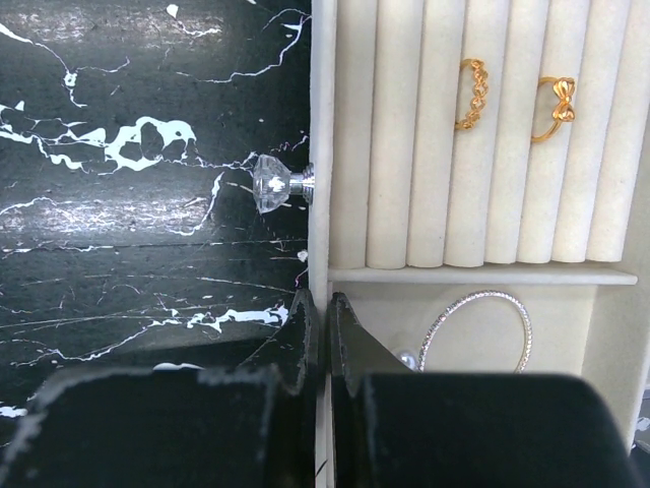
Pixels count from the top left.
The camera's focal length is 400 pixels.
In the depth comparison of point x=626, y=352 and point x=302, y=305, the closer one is point x=302, y=305.
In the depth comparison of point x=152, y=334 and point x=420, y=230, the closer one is point x=420, y=230.
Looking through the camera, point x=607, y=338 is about 16.9 cm away.
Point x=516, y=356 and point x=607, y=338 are 3.9 cm apart.
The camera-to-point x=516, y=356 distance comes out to 17.5 cm.
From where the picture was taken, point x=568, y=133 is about 15.6 cm away.
